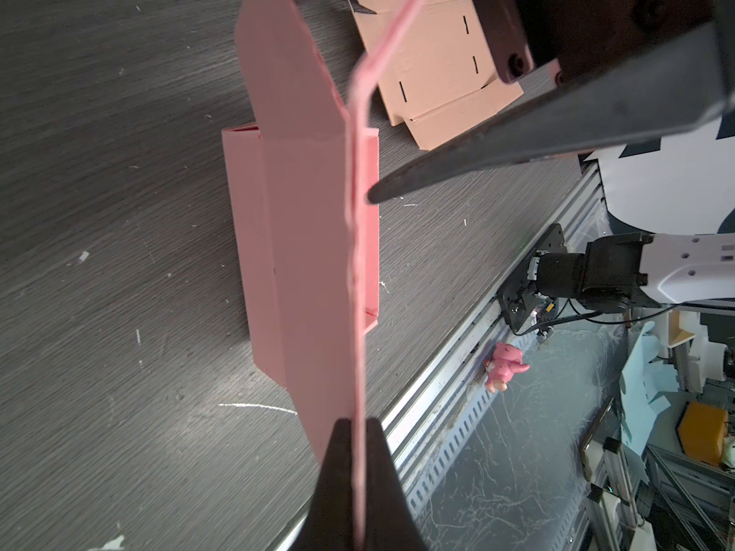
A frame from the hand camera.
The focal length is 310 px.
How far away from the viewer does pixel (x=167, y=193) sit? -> 20.8 centimetres
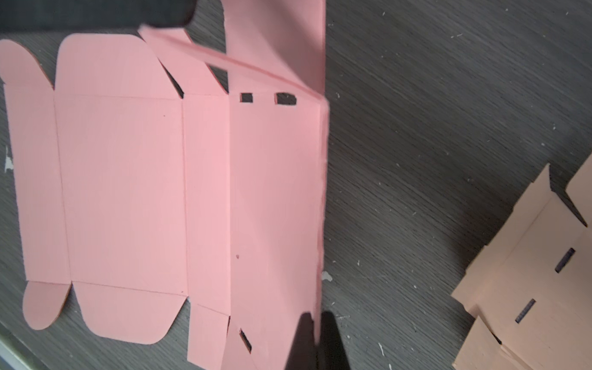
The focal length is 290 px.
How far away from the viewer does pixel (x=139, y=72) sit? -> 22.5 centimetres
